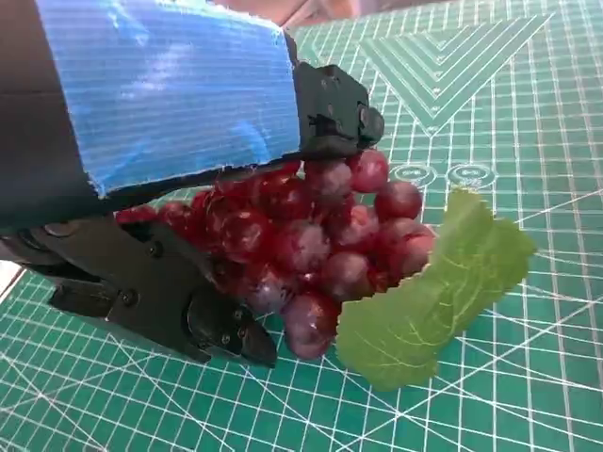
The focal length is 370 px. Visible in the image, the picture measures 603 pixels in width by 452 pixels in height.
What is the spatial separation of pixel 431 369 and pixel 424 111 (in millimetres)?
141

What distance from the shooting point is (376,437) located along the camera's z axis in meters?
0.116

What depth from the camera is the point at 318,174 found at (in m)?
0.119

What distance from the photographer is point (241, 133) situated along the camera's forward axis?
0.067m

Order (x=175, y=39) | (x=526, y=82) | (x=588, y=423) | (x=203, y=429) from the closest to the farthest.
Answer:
(x=175, y=39) → (x=588, y=423) → (x=203, y=429) → (x=526, y=82)

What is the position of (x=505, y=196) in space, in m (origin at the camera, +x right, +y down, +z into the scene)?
(0.086, -0.014, 0.155)

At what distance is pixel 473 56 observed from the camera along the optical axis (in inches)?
8.55

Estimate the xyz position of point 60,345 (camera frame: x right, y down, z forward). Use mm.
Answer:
(-115, 56, 176)

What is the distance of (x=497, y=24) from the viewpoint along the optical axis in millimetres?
229

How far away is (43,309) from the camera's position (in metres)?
0.194

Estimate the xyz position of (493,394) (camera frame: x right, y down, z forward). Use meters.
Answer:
(0.060, 0.051, 0.114)

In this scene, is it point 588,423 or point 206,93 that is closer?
point 206,93

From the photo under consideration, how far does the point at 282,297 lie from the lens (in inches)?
4.68

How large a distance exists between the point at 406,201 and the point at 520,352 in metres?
0.062

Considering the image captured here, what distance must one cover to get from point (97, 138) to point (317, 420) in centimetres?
11.2

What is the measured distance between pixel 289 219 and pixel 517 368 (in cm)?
8.6

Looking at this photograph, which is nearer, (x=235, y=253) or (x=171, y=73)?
(x=171, y=73)

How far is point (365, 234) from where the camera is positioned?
4.87 inches

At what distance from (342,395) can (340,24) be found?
27.1 centimetres

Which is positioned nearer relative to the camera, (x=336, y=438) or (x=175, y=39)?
(x=175, y=39)

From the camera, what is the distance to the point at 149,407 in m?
0.144

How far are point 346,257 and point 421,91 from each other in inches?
5.49

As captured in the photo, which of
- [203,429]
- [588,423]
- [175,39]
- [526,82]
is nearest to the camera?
[175,39]
